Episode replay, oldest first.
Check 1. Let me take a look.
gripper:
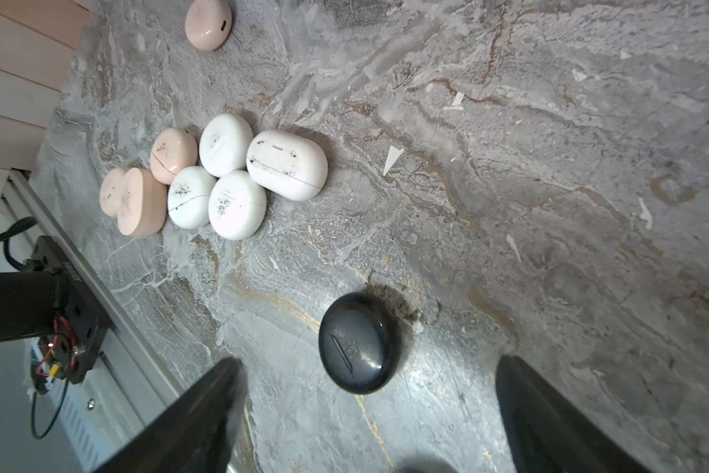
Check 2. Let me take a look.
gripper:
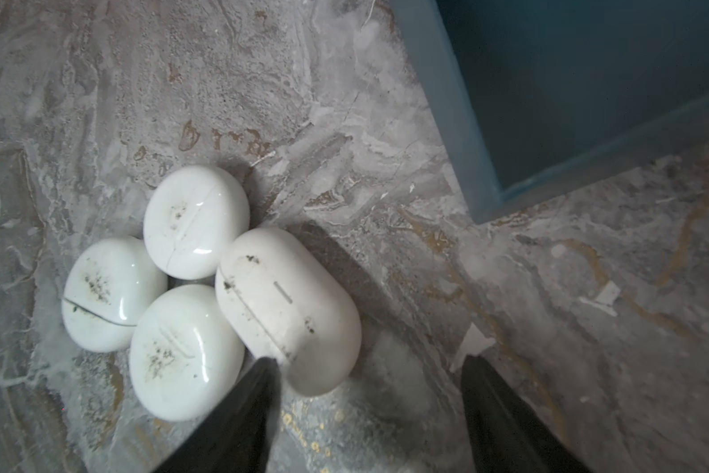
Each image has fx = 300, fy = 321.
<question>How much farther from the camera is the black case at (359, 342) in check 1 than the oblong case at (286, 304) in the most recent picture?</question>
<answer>5.4 centimetres</answer>
